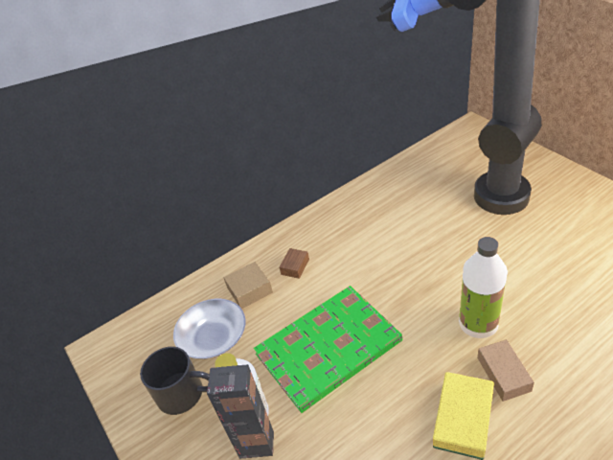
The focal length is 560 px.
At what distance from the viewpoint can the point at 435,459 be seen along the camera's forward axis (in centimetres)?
79.6

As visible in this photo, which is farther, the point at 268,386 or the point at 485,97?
the point at 485,97

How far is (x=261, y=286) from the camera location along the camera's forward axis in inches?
40.86

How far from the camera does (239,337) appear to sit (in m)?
0.963

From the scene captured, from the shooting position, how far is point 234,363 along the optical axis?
0.789m

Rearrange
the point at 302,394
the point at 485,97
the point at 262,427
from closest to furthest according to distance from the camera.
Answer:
the point at 262,427 < the point at 302,394 < the point at 485,97

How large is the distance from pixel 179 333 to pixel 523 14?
779mm

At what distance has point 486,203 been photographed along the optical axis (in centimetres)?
112.5

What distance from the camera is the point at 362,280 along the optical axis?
1056 millimetres

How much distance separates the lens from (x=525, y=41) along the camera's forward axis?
902mm

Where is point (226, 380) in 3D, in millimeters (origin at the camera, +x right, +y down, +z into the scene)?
(-102, 192, 720)

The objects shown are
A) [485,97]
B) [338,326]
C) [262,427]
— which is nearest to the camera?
[262,427]

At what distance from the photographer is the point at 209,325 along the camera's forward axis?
1.025 m

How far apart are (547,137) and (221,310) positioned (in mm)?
809

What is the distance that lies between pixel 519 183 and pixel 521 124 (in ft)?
0.493

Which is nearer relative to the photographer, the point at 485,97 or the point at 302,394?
the point at 302,394

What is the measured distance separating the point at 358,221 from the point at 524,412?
19.69 inches

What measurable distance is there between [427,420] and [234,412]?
29.7cm

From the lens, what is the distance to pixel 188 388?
0.885m

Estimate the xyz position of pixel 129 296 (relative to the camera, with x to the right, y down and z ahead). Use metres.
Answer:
(-0.679, 0.256, 2.192)

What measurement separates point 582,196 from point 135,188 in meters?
2.083

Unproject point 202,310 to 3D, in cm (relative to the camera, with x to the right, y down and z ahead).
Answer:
(-18.9, 14.8, 103.4)

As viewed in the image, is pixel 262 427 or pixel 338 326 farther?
pixel 338 326
